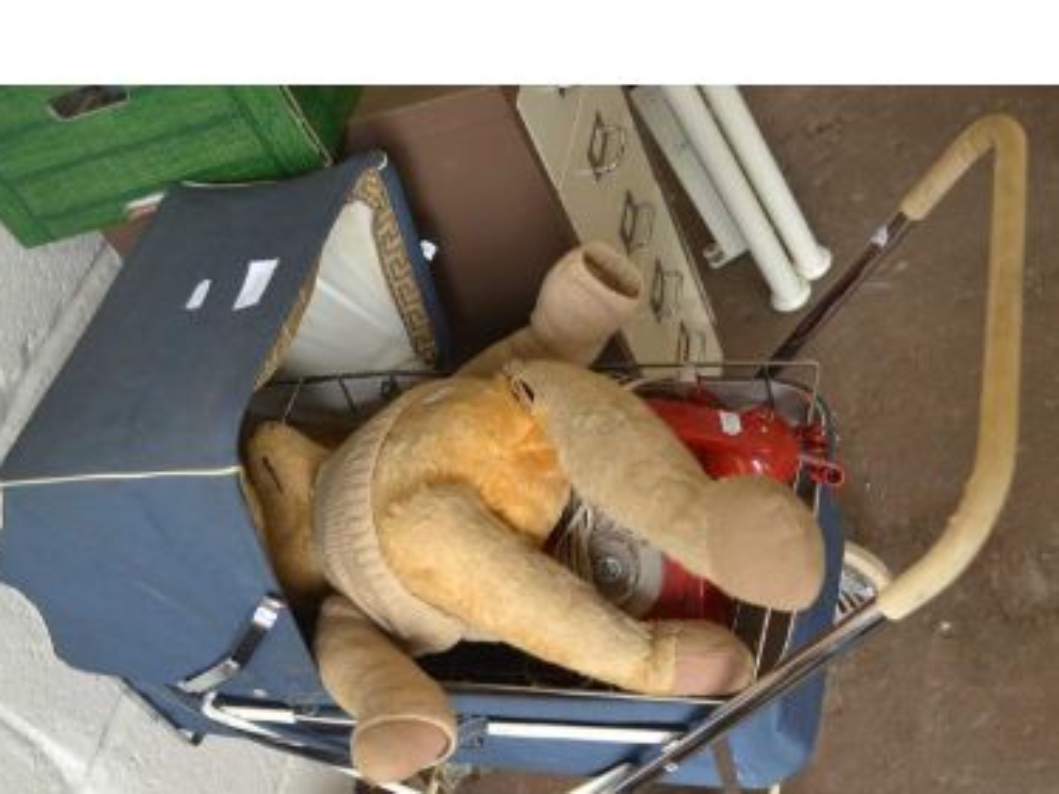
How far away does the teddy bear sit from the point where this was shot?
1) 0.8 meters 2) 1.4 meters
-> 2
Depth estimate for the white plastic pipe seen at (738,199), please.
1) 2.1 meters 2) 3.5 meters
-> 1
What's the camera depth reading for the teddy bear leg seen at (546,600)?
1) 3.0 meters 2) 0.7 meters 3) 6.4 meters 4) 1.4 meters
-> 4
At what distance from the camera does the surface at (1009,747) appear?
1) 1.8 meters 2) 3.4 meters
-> 1
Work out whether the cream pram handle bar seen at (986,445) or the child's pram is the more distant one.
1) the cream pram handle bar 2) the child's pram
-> 2
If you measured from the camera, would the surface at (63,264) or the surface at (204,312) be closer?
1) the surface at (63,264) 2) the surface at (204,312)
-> 2
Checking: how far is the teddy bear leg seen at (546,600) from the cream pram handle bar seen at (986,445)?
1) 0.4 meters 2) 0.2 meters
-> 1
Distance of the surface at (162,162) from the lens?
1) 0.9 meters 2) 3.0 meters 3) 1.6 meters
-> 3
